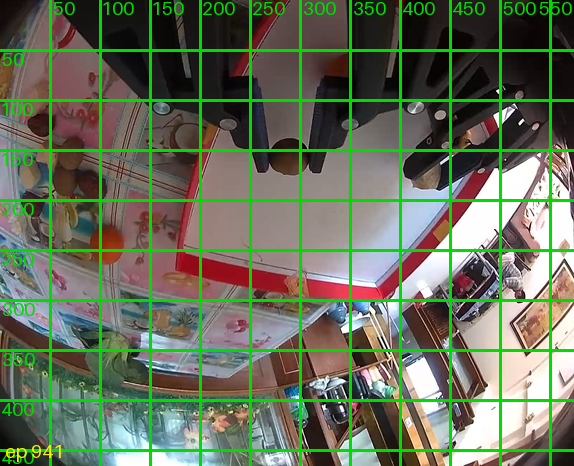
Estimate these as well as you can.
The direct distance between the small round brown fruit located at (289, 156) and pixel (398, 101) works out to 6.0 centimeters.
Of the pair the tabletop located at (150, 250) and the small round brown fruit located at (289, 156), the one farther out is the tabletop.
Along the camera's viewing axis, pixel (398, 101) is 6.5 centimeters out.
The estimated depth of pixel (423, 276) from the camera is 228.0 centimeters.
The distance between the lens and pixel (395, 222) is 21.5 centimeters.
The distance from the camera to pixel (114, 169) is 12.1 centimeters.
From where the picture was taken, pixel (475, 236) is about 210.1 centimeters away.
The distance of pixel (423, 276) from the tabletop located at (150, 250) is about 281.7 centimeters.
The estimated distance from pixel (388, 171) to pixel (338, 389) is 171.4 centimeters.
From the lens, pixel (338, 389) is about 127.5 centimeters away.
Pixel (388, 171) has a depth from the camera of 17.2 centimeters.
